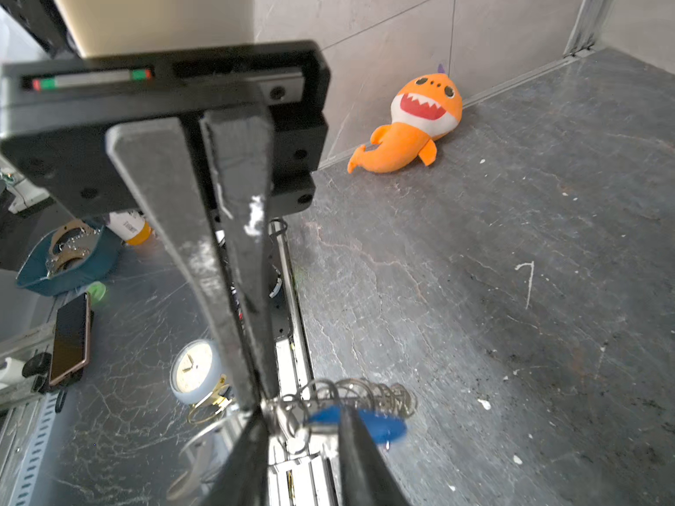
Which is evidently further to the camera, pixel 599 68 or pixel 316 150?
pixel 599 68

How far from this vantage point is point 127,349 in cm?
49.9

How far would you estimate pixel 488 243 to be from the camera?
46.5cm

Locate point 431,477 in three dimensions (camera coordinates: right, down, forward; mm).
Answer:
(100, 227, 332)

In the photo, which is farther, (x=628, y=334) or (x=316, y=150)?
(x=628, y=334)

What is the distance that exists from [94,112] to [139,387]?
1.735ft

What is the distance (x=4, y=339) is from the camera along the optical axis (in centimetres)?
70.6

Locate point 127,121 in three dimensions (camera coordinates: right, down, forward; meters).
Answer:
(-0.056, -0.033, 0.072)

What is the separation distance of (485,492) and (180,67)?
41.6cm

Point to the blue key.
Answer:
(380, 426)

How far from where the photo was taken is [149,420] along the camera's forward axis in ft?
1.381

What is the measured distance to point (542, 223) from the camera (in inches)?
18.29

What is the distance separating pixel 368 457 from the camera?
71 millimetres

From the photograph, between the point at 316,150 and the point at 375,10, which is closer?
the point at 316,150

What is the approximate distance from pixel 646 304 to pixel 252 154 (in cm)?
49.0

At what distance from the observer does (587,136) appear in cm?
53.2

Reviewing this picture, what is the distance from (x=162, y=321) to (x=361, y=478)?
567mm

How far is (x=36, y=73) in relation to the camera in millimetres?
70
